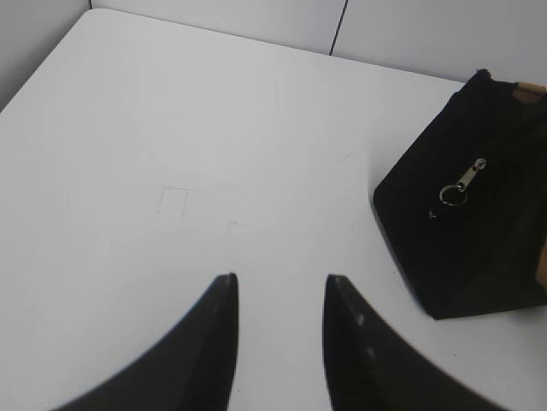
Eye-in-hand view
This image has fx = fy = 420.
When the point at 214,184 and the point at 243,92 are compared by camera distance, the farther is the point at 243,92.
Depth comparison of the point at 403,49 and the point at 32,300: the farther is the point at 403,49.
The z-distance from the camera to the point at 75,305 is 36.2 cm.
